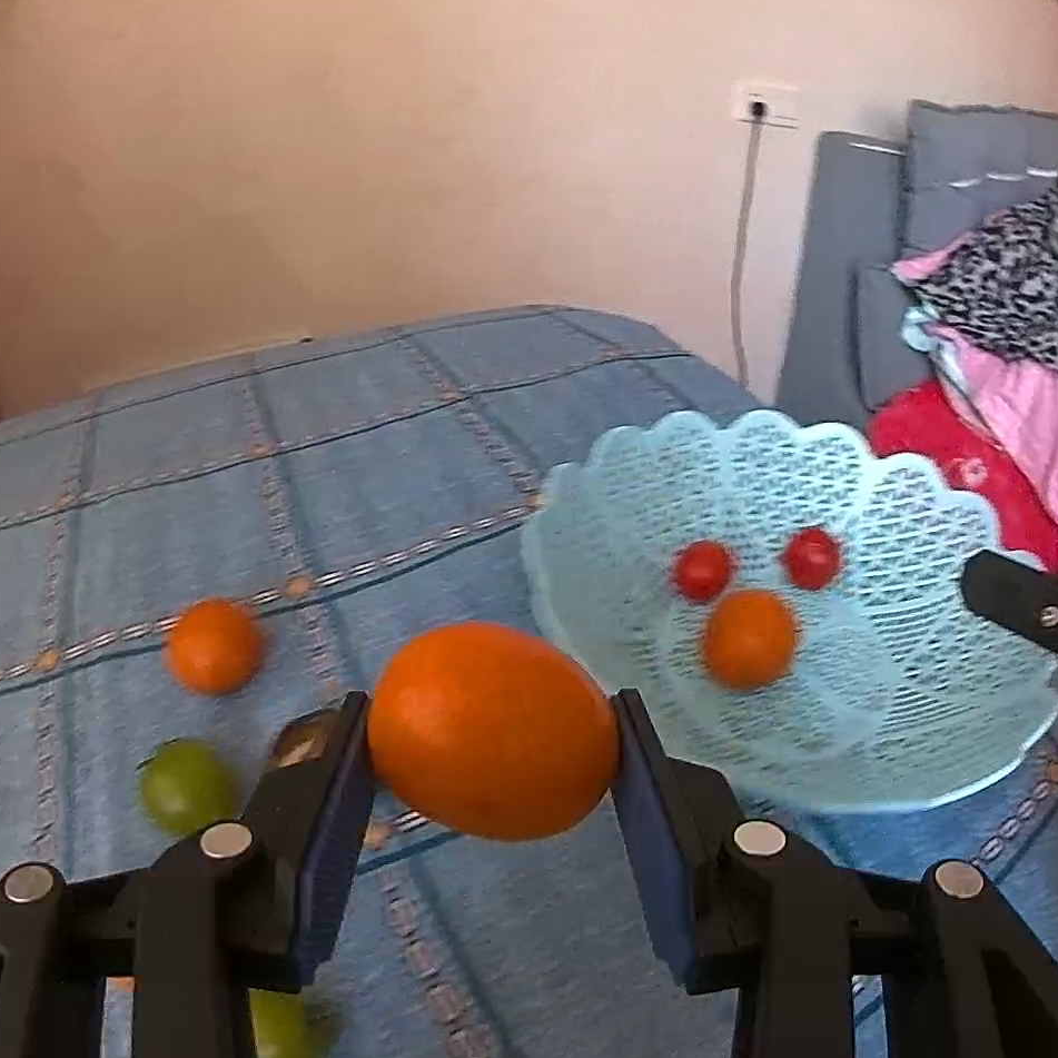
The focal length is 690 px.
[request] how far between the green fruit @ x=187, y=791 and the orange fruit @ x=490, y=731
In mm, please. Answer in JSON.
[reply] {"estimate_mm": 150}
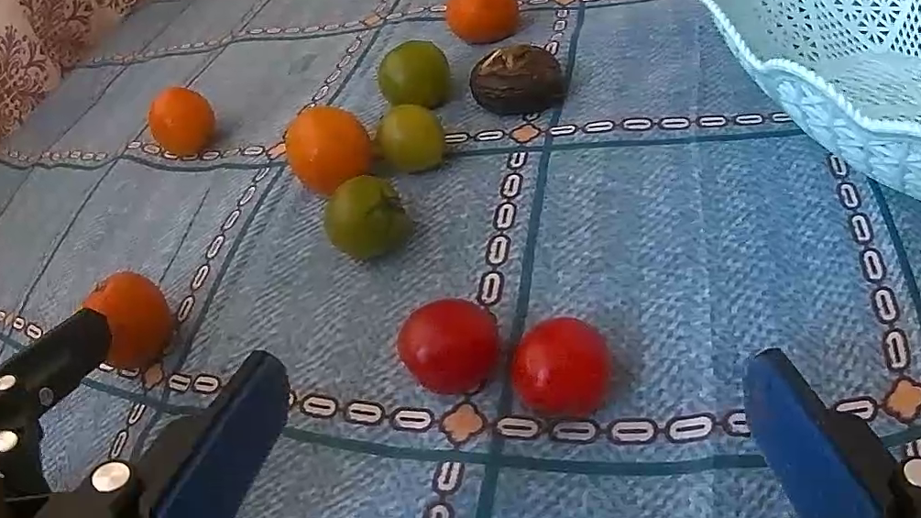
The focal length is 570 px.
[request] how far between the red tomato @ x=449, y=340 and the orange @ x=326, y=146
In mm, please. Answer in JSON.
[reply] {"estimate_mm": 108}
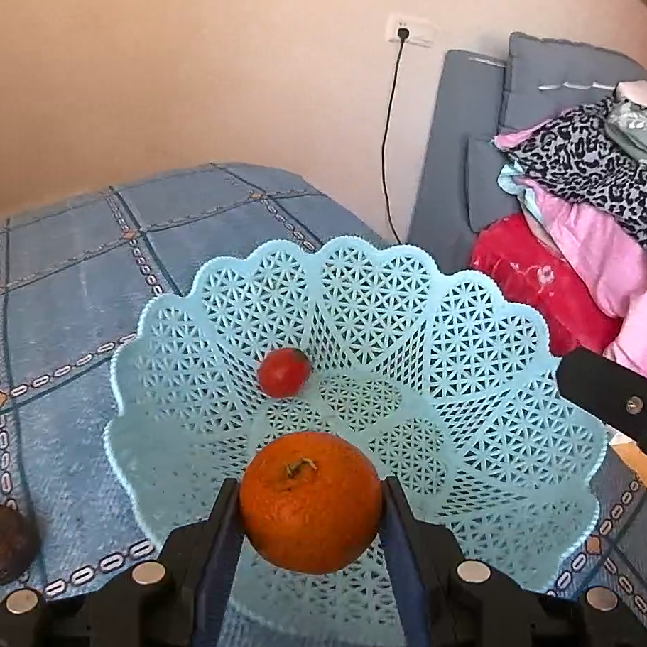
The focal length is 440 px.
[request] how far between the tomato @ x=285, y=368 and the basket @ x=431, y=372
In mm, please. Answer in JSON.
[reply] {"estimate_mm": 84}
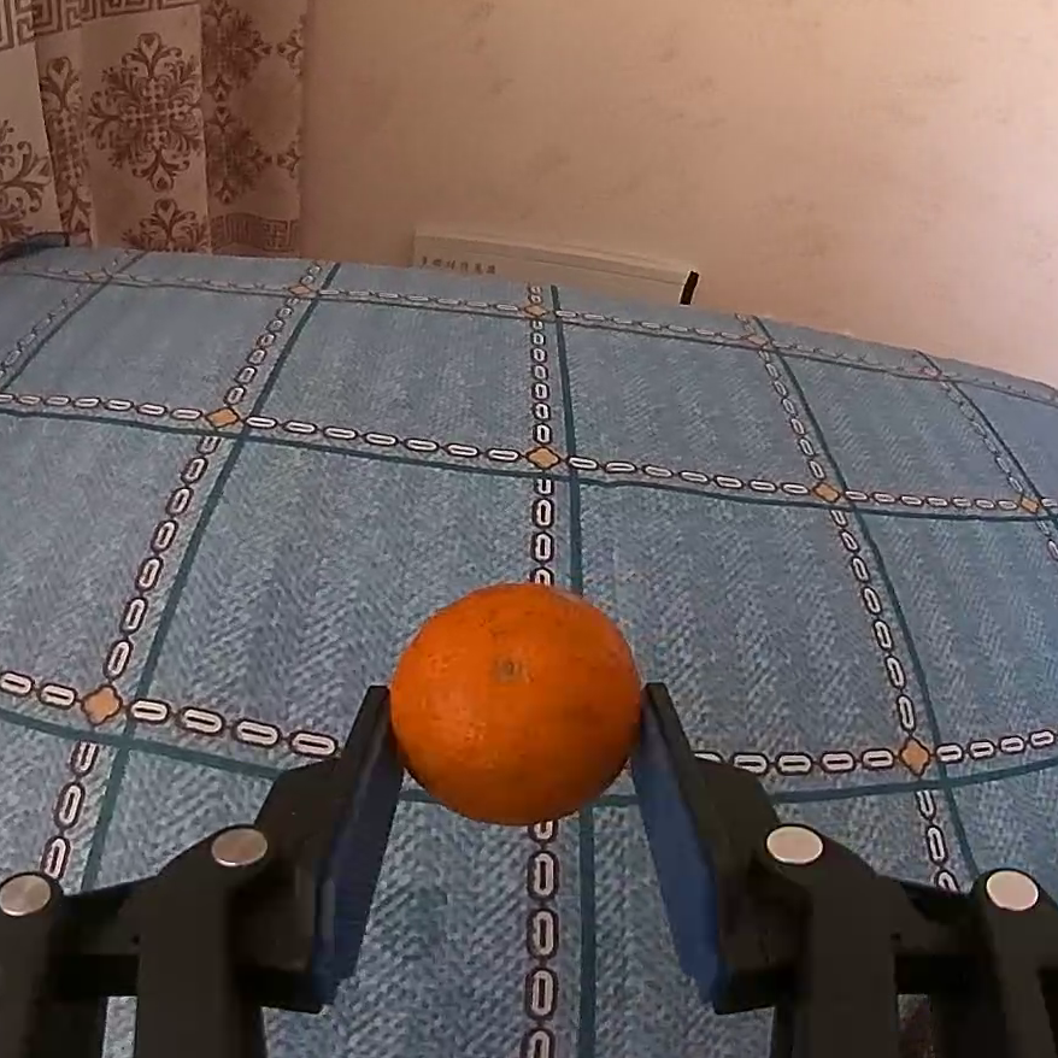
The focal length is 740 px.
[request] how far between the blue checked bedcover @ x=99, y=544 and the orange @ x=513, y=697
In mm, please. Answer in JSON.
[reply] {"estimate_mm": 185}
